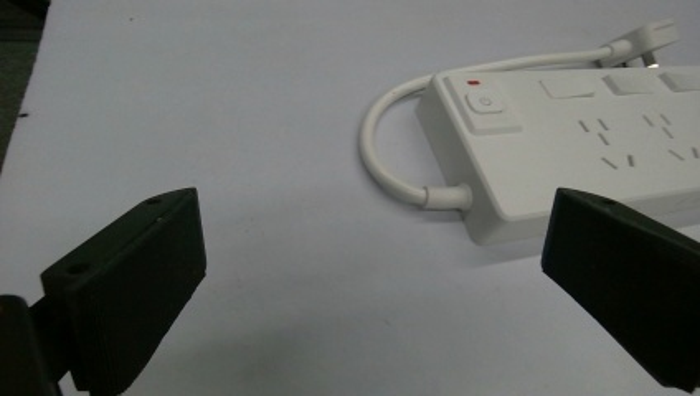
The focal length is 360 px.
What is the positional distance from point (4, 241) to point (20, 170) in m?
0.032

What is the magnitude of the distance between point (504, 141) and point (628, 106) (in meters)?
0.089

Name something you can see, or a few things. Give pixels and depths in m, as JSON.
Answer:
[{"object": "white power strip", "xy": [578, 141], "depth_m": 0.173}]

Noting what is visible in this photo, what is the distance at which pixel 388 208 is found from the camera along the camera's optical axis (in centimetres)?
16.5

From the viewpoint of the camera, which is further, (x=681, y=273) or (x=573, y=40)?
(x=573, y=40)

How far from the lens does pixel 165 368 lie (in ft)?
0.393

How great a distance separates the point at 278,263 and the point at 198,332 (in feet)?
0.122

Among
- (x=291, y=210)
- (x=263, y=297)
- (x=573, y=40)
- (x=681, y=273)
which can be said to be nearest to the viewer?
(x=681, y=273)

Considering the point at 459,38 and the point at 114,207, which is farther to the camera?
the point at 459,38

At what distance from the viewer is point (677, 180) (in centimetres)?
17.1

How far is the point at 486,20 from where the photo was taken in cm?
26.0

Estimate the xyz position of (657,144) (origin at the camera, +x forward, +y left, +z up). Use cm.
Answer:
(18.2, -15.7, 2.8)

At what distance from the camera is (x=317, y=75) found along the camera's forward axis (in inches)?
7.99

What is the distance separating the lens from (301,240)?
151 millimetres

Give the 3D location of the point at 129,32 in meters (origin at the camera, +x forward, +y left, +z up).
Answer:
(0.195, 0.121, 0.091)

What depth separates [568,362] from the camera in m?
0.143

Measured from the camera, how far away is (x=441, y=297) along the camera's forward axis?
148mm

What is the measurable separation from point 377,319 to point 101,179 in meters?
0.128
